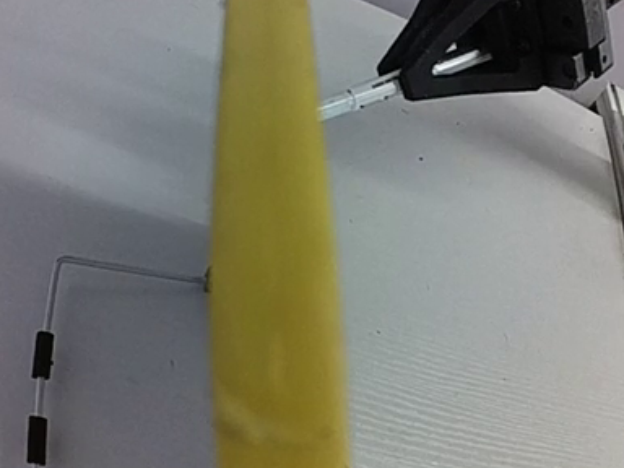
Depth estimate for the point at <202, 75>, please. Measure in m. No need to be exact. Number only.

0.47

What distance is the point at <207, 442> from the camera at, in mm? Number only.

306

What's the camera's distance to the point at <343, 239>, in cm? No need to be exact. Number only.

42

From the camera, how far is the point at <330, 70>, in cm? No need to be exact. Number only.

53

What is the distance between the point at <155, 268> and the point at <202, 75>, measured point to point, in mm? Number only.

201

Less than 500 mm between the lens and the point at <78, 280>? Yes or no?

yes

